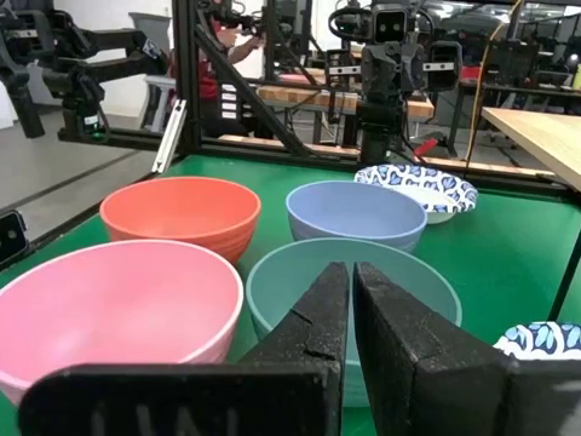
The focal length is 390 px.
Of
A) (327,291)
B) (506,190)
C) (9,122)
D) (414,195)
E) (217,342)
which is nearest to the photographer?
(327,291)

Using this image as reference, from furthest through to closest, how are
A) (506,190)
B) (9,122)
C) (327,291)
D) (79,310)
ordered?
(9,122) → (506,190) → (79,310) → (327,291)

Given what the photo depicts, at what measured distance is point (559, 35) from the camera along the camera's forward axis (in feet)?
11.893

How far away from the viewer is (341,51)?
0.538 meters

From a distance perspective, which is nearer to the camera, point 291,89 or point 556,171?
point 556,171

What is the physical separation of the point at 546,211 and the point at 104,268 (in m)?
0.640

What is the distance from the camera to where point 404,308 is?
0.247ft

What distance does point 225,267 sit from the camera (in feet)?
0.972

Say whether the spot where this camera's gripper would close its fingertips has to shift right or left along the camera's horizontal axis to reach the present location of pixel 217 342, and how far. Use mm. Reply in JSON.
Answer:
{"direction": "left", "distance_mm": 59}

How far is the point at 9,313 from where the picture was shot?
0.835 ft

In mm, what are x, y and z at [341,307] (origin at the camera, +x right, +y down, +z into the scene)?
(10, 17, 77)

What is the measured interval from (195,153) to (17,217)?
0.429m

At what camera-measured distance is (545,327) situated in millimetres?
288

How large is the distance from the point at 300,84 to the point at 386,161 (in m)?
1.418

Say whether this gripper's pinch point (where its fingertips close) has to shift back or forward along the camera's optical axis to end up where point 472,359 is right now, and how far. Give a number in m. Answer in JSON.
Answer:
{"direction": "back", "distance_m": 0.051}

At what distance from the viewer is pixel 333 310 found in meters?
0.074

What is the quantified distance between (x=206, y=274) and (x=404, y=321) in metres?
0.255

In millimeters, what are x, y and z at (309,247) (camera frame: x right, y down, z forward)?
(17, 26, 340)

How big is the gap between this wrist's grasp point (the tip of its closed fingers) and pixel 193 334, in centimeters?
22.7

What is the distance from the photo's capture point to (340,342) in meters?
0.064

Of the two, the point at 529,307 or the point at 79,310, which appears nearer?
the point at 79,310

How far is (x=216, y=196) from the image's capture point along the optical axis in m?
0.463

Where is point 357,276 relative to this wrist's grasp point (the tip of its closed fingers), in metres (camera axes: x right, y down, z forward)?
(-0.002, -0.004, -0.014)

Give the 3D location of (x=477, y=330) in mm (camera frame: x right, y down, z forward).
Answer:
(171, 102, 346)

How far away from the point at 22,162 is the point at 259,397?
13.173 feet

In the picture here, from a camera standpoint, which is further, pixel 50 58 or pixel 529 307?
pixel 50 58

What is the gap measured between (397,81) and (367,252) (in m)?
0.291
